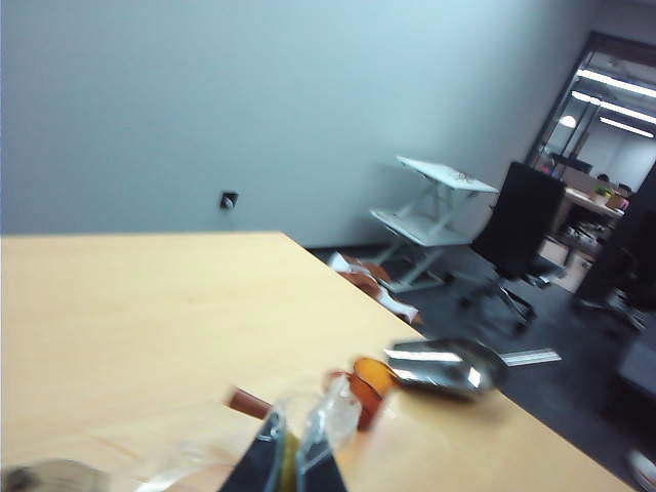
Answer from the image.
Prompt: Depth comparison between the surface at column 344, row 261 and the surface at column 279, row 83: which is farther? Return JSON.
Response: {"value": "surface at column 344, row 261"}

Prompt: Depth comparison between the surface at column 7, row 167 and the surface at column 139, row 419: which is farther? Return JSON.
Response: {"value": "surface at column 7, row 167"}

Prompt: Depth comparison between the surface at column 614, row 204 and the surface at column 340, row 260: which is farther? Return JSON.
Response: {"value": "surface at column 614, row 204"}

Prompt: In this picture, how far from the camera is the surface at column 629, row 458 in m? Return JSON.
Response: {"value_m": 2.04}

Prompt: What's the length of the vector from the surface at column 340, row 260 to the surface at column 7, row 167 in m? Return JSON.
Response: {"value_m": 1.69}

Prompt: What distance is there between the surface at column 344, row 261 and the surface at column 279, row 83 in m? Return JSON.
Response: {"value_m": 1.11}

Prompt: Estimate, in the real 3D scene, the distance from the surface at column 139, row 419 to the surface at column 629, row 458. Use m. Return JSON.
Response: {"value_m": 2.31}

